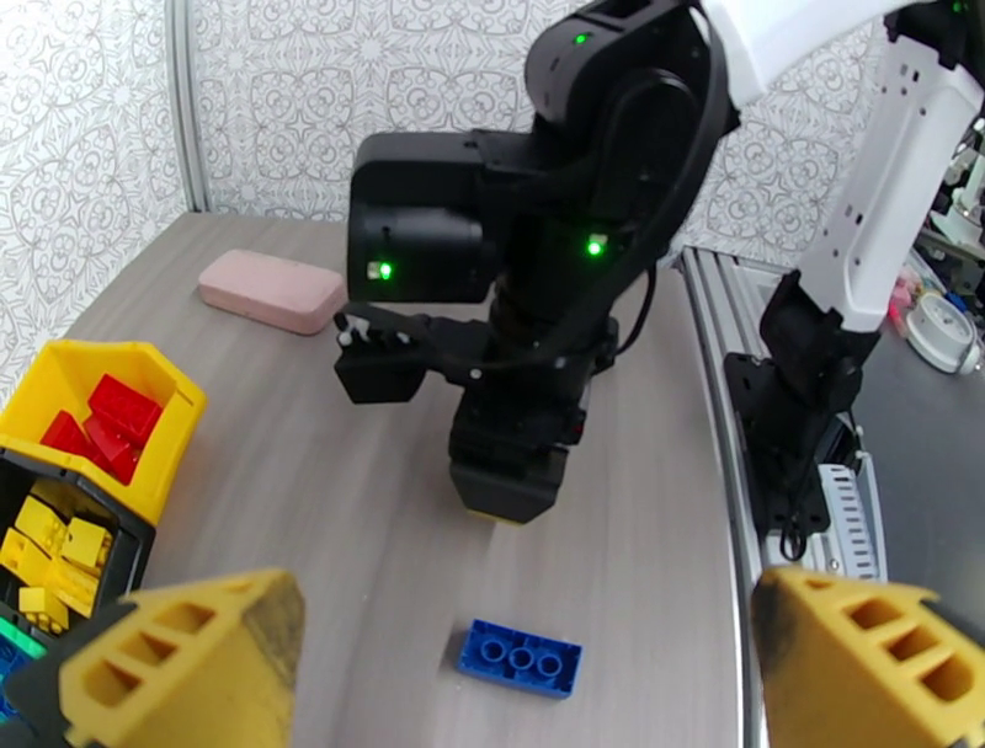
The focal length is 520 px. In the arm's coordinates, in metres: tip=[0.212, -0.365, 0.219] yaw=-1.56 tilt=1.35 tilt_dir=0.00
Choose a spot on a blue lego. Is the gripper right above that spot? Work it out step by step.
Blue lego: pixel (504, 656)
Going straight down, the gripper lands at: (490, 734)
Offset right in the picture ~ 0.007 m
Offset up in the picture ~ 0.047 m
Picture right, in the arm's axes = (cos(yaw), sin(yaw)) = (cos(-1.56), sin(-1.56)) = (0.011, -1.000)
Picture up, in the arm's axes = (-sin(yaw), cos(yaw)) = (1.000, 0.011)
Move = offset right * picture right + offset up * picture up = 0.007 * (0.011, -1.000) + 0.047 * (1.000, 0.011) = (0.047, -0.006) m
Goal = tip + move = (0.212, -0.365) + (0.047, -0.006) = (0.259, -0.371) m
Distance to move = sqrt(0.047**2 + (-0.006)**2) = 0.047 m
Lined up (within 0.02 m)? 0.047 >= 0.02, so no
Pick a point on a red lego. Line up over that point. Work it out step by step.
Red lego: pixel (131, 413)
Going straight down, the gripper lands at: (490, 734)
Offset right in the picture ~ -0.281 m
Offset up in the picture ~ 0.164 m
Picture right, in the arm's axes = (cos(yaw), sin(yaw)) = (cos(-1.56), sin(-1.56)) = (0.011, -1.000)
Picture up, in the arm's axes = (-sin(yaw), cos(yaw)) = (1.000, 0.011)
Move = offset right * picture right + offset up * picture up = -0.281 * (0.011, -1.000) + 0.164 * (1.000, 0.011) = (0.161, 0.283) m
Goal = tip + move = (0.212, -0.365) + (0.161, 0.283) = (0.373, -0.082) m
Distance to move = sqrt(0.161**2 + 0.283**2) = 0.326 m
Lined up to begin with (within 0.02 m)? 0.326 >= 0.02, so no
